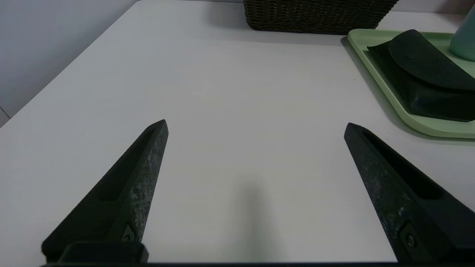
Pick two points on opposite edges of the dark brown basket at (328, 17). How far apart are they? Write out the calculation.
Real size ≈ 23.6 cm
Edge pixels: (246, 17), (383, 17)
Apparent size = 383 − 246 = 137 px
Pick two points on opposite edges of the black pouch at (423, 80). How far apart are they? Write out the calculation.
Real size ≈ 16.1 cm
Edge pixels: (380, 44), (471, 120)
Apparent size = √((471 − 380)² + (120 − 44)²) = 119 px
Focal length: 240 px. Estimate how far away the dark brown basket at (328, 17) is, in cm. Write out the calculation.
Depth = focal length × real size ÷ apparent size = 240 × 23.6 ÷ 137 = 41.3 cm
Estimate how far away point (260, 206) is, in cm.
18.8
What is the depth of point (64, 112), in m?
0.262
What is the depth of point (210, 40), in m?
0.400
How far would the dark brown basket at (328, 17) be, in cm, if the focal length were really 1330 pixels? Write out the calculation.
Depth = focal length × real size ÷ apparent size = 1330 × 23.6 ÷ 137 = 229.1 cm
